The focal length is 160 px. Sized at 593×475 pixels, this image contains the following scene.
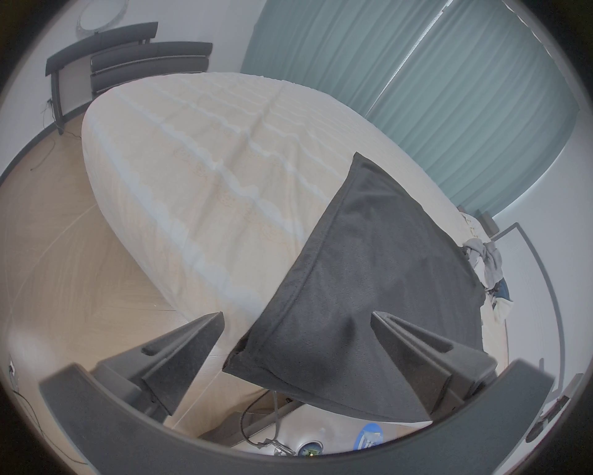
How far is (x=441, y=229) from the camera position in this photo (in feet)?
1.172

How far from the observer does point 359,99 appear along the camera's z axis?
1.133 m

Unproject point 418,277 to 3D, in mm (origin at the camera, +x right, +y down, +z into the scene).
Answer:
(172, 56, 188)

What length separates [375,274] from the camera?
0.510 ft

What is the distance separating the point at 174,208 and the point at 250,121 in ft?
0.668

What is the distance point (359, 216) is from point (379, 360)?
0.159m

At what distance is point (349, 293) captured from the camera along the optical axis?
133 mm

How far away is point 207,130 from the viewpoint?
6.86 inches

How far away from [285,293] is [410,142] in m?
1.718

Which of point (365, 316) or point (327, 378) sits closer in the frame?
point (327, 378)

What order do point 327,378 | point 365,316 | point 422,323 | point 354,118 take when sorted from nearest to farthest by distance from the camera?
point 327,378
point 365,316
point 422,323
point 354,118

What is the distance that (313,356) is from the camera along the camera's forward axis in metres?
0.099

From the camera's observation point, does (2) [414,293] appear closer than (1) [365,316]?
No

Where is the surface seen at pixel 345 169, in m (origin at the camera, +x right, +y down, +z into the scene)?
(0.088, -0.122, 0.269)

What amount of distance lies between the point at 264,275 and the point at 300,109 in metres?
0.478

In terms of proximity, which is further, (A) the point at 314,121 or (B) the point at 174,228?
(A) the point at 314,121

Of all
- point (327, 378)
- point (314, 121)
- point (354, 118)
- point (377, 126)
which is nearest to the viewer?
point (327, 378)

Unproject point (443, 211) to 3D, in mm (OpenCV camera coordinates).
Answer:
(650, -113, 548)

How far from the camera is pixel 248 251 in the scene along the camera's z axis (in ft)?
0.407

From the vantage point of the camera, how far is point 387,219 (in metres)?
0.222

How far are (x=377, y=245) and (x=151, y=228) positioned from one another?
23.3 cm

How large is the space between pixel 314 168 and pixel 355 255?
5.60 inches

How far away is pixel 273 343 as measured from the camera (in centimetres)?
9.5
